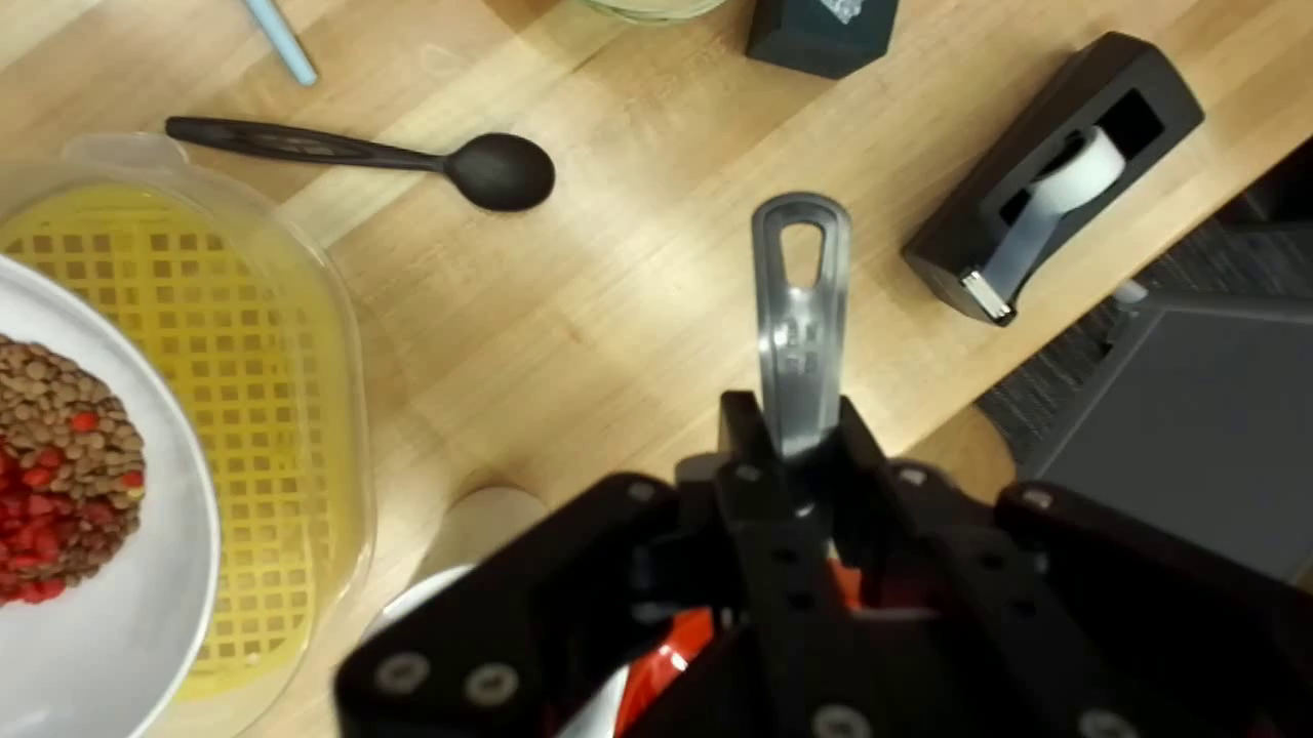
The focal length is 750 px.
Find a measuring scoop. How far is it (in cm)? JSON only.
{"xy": [803, 318], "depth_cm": 14.7}
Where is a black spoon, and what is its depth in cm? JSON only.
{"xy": [503, 173], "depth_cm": 33.2}
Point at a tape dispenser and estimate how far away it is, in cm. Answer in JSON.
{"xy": [1062, 169], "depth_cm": 34.3}
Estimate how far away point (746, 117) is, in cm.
36.4
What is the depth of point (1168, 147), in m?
0.351
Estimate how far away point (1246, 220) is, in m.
1.433
